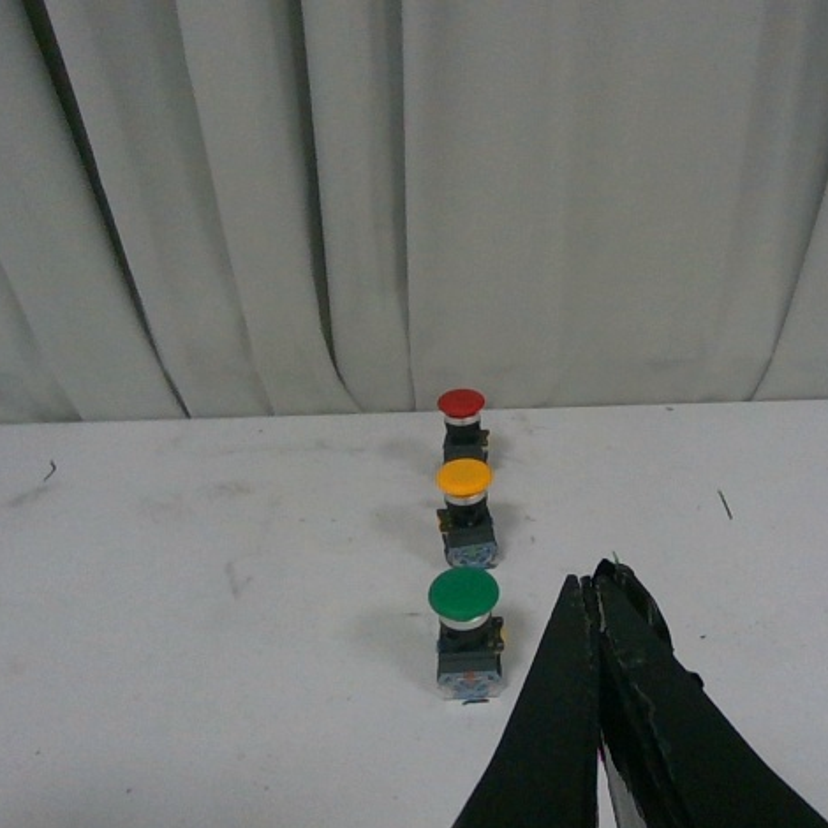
If you index the photo as a matrix with rows counted from the top, does the green button at column 464, row 594 sit in an earlier row than the red-capped button at column 460, row 404?
Answer:
no
If the two were slid sideways, each keeping its distance from the camera, until they overlapped in the picture, which of the red-capped button at column 460, row 404 or the green button at column 464, row 594 would be partly hidden?
Answer:
the red-capped button
